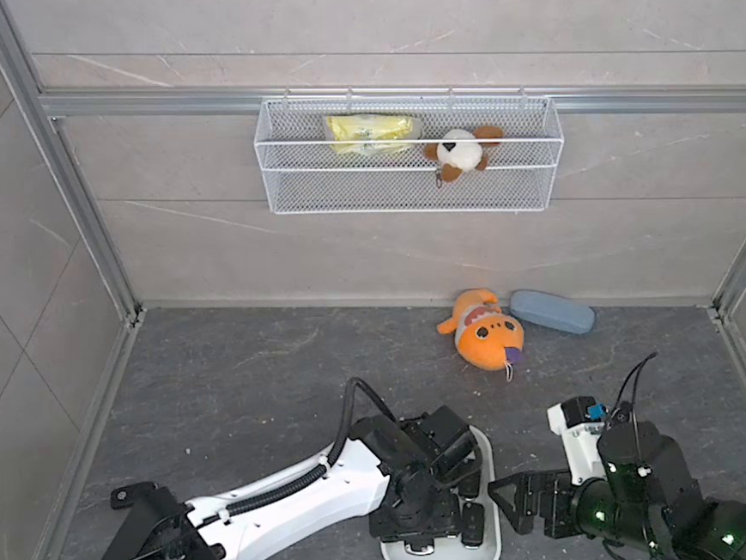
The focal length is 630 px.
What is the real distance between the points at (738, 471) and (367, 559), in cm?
60.6
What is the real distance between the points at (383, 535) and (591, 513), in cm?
24.8
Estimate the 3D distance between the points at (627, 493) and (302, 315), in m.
0.787
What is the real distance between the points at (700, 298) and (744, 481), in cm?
43.4
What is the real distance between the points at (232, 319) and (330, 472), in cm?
72.8
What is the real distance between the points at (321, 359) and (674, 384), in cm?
63.6
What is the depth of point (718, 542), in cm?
52.2
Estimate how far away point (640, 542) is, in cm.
59.2
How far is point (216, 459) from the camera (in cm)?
102.2
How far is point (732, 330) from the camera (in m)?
1.265
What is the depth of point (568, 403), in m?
0.680
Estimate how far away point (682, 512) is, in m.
0.560
